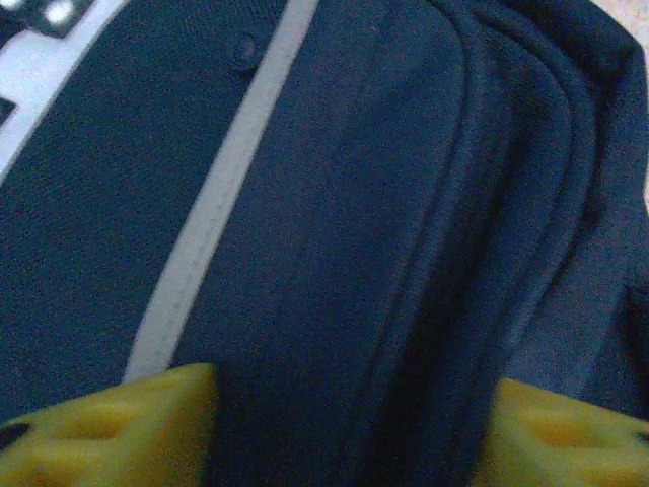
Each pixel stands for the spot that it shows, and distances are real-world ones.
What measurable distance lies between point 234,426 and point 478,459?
0.166 ft

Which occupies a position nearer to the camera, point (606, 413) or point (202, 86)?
point (606, 413)

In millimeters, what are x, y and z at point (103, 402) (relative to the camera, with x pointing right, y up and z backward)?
(-40, -29, -71)

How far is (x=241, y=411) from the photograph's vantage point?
0.288 ft

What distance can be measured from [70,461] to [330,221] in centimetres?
6.4

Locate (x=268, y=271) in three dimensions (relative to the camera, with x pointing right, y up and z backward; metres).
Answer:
(-0.014, -0.007, -0.096)

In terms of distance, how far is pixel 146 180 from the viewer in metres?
0.114

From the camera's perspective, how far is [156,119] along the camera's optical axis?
0.383 feet

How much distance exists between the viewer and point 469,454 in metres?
0.079

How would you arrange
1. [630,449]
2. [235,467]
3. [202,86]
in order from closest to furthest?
[630,449] < [235,467] < [202,86]

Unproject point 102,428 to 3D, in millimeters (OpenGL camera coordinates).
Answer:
(-41, -34, -72)

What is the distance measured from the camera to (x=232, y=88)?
0.365ft

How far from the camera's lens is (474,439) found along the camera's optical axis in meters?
0.075

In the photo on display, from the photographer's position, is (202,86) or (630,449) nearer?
(630,449)

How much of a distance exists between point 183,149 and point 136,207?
22mm

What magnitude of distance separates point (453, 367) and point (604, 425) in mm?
27

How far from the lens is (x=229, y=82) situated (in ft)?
0.366

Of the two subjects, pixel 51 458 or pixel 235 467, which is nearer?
pixel 51 458

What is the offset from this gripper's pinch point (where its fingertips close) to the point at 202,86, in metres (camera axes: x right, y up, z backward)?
(-0.037, 0.079, -0.021)

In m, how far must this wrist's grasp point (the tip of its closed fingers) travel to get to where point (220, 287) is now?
0.036

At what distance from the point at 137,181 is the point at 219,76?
3.9 centimetres

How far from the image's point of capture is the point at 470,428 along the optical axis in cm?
7.6

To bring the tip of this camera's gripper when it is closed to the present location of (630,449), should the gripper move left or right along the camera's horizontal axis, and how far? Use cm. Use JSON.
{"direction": "right", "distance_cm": 4.4}

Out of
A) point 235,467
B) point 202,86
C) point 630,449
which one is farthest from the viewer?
point 202,86

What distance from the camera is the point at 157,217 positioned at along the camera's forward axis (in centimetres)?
11.1
